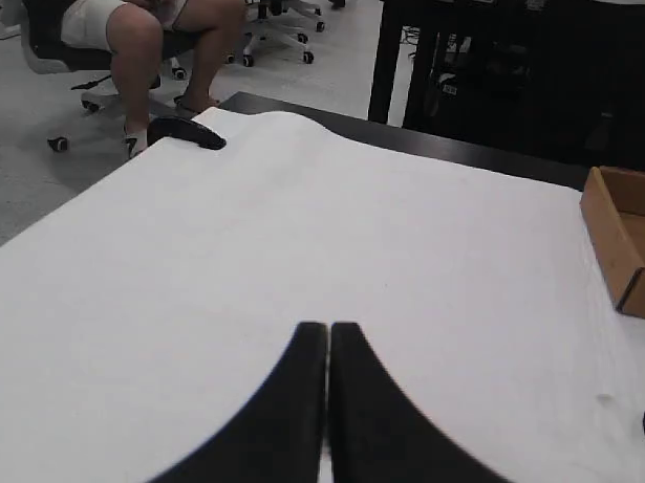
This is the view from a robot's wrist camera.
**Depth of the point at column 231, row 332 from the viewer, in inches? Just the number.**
12.7

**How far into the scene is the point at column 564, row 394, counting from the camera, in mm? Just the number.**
307

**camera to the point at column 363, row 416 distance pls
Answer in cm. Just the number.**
7.8

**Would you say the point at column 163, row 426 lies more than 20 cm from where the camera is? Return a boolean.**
true

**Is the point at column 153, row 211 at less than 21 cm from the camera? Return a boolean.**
false

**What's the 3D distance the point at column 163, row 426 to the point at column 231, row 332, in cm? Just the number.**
7.0

